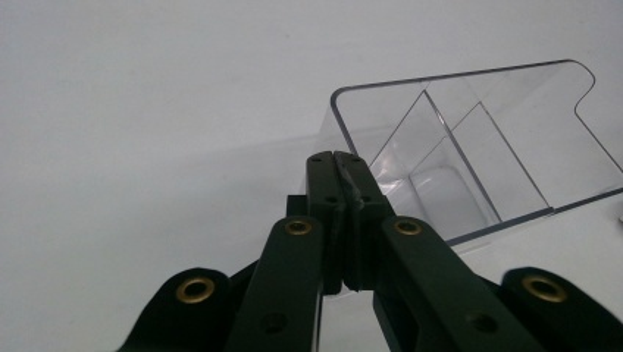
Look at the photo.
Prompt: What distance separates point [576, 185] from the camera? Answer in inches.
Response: 9.7 in

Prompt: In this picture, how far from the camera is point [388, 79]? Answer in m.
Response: 0.257 m

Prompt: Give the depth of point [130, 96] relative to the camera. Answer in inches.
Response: 8.2 in

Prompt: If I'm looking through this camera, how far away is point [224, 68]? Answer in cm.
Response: 23.3 cm

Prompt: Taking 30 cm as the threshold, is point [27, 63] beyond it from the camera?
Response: no

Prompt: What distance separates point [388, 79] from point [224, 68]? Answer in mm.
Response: 128 mm

